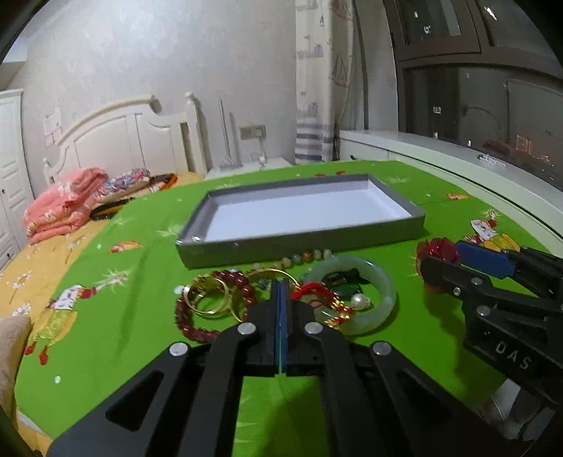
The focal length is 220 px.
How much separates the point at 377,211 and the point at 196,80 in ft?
4.73

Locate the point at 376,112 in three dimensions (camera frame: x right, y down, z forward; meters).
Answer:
(0.506, -0.621, 0.971)

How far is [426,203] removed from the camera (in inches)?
12.54

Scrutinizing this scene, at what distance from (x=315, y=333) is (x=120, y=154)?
1.72 metres

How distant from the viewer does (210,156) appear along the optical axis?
1.40 m

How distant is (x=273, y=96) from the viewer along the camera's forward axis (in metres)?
1.28

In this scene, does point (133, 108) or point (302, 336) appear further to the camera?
point (133, 108)

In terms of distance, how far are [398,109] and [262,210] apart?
1133 millimetres

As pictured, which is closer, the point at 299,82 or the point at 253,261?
the point at 253,261

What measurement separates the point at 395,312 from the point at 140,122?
164.2cm

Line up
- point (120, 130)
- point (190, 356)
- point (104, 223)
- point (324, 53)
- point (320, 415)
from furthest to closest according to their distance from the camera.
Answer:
1. point (120, 130)
2. point (104, 223)
3. point (324, 53)
4. point (320, 415)
5. point (190, 356)

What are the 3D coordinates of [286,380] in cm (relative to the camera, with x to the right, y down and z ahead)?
(0.3, 10.0, 11.9)

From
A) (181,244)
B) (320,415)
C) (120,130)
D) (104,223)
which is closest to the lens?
(320,415)

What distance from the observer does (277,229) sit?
284 mm

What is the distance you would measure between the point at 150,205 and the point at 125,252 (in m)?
0.21

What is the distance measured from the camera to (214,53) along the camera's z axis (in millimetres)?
1052

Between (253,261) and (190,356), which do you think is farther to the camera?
(253,261)

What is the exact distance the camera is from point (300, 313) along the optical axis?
0.09 m

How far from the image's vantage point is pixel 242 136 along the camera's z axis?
1376 mm

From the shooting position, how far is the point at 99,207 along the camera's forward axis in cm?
90.5

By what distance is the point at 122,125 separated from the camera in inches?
43.34

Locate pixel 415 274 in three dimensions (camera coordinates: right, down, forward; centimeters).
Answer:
(13.5, 4.6, 18.8)

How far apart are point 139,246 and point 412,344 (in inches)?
14.13
